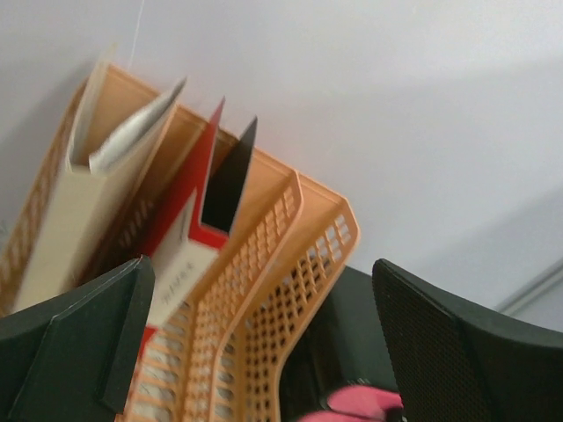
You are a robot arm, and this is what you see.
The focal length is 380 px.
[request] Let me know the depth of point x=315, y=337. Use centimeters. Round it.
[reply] Around 45 cm.
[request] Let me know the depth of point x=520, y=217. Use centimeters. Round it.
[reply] Around 72 cm.
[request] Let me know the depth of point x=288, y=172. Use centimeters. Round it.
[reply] Around 46 cm.
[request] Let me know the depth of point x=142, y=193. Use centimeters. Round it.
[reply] Around 47 cm.
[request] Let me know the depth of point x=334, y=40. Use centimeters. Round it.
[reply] Around 43 cm.
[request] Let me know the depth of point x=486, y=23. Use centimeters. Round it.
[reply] Around 46 cm.
